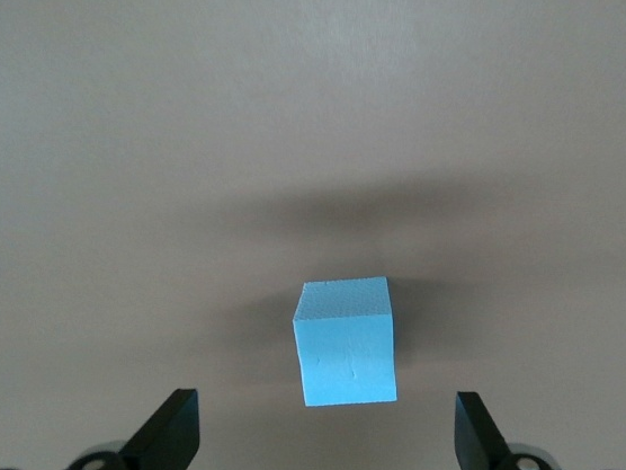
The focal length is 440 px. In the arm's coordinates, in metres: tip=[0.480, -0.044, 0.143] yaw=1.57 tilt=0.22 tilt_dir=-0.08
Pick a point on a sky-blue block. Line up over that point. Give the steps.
Sky-blue block: pixel (343, 317)
Going straight down, the gripper lands at: (344, 259)
Offset right in the image ≈ 0.002 m
Offset up in the image ≈ -0.013 m
Image right, in the arm's axes = (cos(yaw), sin(yaw)) = (cos(1.57), sin(1.57)) = (0.001, 1.000)
Image up, in the arm's axes = (-sin(yaw), cos(yaw)) = (-1.000, 0.001)
Move = offset right × image right + offset up × image up = 0.002 × (0.001, 1.000) + (-0.013) × (-1.000, 0.001) = (0.013, 0.002) m
Goal = tip + move = (0.480, -0.044) + (0.013, 0.002) = (0.493, -0.042) m
Distance to move = √(0.013² + 0.002²) = 0.013 m
Lined up before the move (within 0.02 m)? 0.013 < 0.02, so yes
